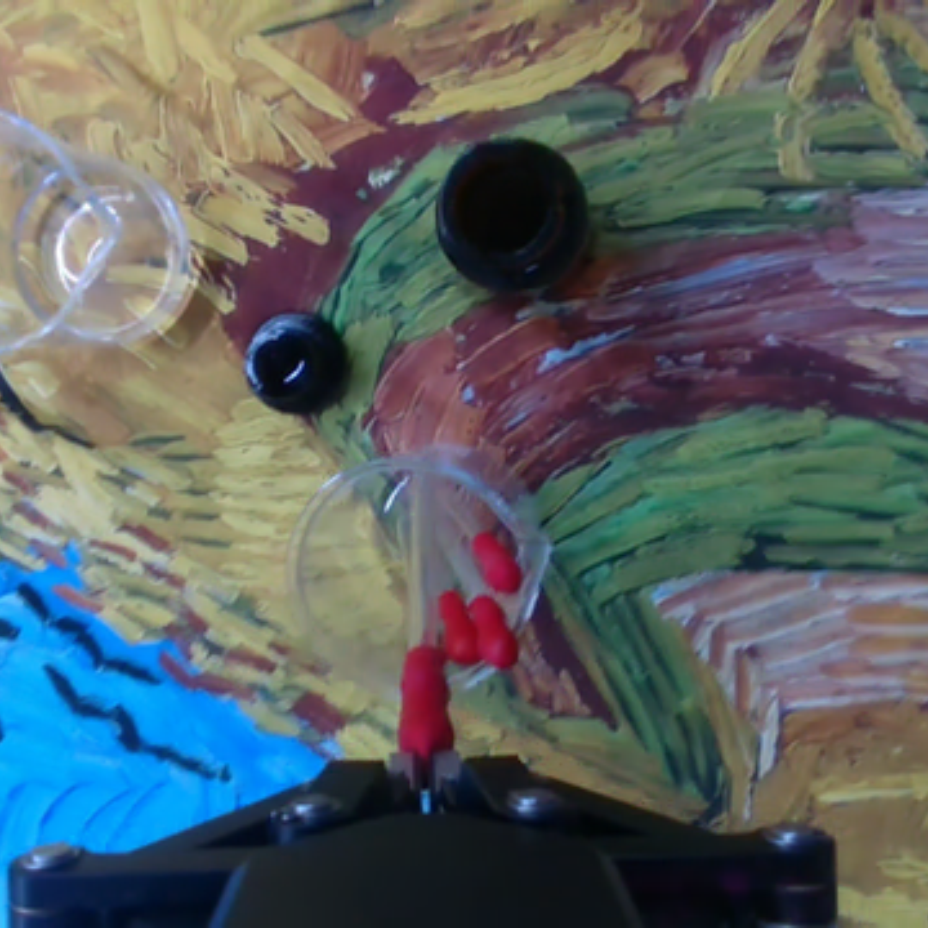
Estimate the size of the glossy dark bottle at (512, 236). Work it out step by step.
True span ≈ 5.1 cm
Edges: (512, 140), (512, 290)
Span in pixels = 290 − 140 = 150 px
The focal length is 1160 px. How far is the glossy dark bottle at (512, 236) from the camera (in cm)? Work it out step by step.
Depth = focal length × true span / span in pixels = 1160 × 5.1 / 150 = 39.4 cm
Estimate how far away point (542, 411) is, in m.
0.496
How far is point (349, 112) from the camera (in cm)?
49.5
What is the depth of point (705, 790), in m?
0.502
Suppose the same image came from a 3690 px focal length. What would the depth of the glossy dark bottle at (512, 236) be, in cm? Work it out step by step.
Depth = focal length × true span / span in pixels = 3690 × 5.1 / 150 = 125.5 cm
